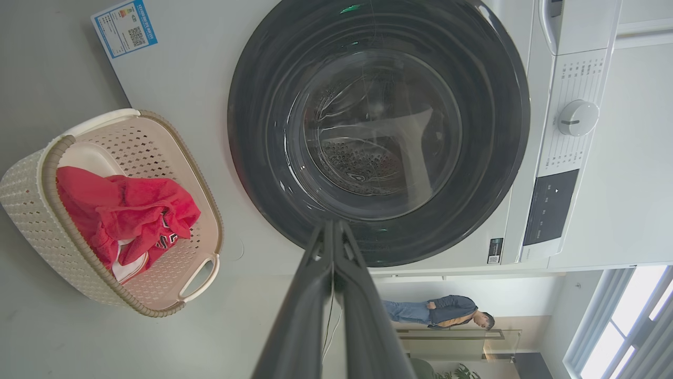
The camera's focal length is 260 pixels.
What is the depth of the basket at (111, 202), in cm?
33.6
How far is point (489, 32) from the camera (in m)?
0.31
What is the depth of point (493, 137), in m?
0.37
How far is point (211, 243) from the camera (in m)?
0.48
